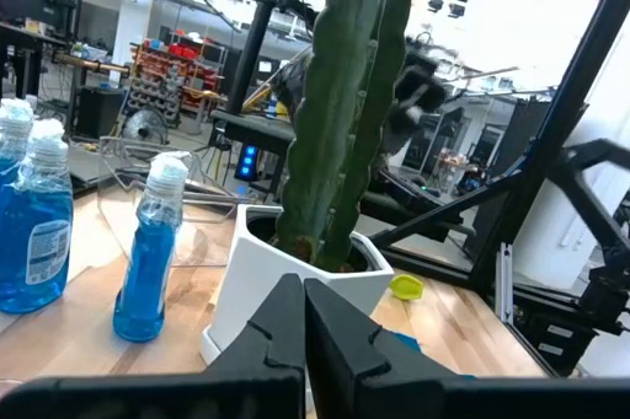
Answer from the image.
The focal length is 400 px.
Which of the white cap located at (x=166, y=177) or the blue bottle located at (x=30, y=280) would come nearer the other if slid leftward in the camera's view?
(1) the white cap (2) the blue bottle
(1)

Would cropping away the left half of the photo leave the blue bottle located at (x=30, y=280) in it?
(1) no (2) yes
(1)

